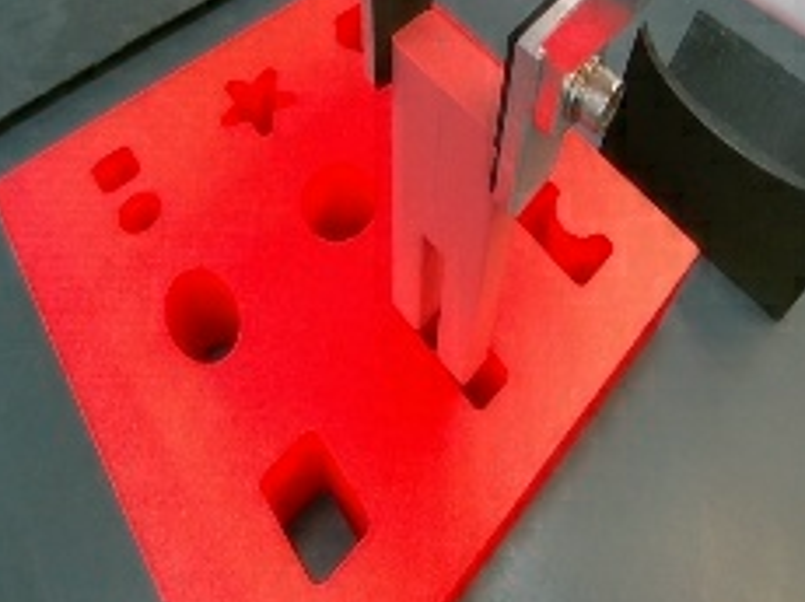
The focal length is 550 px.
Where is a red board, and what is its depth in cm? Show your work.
Pixel: (204, 264)
Endpoints: (47, 155), (523, 501)
Span in the image = √((523 - 47)² + (501 - 155)²) = 588 px
Physical span ≈ 23.8 cm
Distance from the camera = focal length × physical span / span in the image = 550 × 23.8 / 588 = 22.3 cm
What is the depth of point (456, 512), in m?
0.187
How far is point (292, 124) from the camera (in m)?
0.269
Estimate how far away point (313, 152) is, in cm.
26.1
